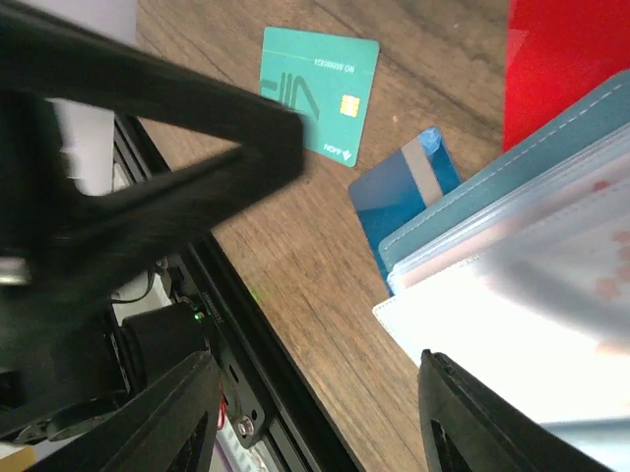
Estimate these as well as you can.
Please determine whether the blue card at (x=416, y=176) exceeds 20 cm in straight-line distance from the gripper's fingertips. (Y/N) -> N.
quick one: does the blue card at (x=416, y=176) move right or left to get to the teal credit card at (x=318, y=74)? -> Left.
The teal credit card at (x=318, y=74) is the goal: which vertical direction on screen gets the blue card at (x=416, y=176) there? -> Up.
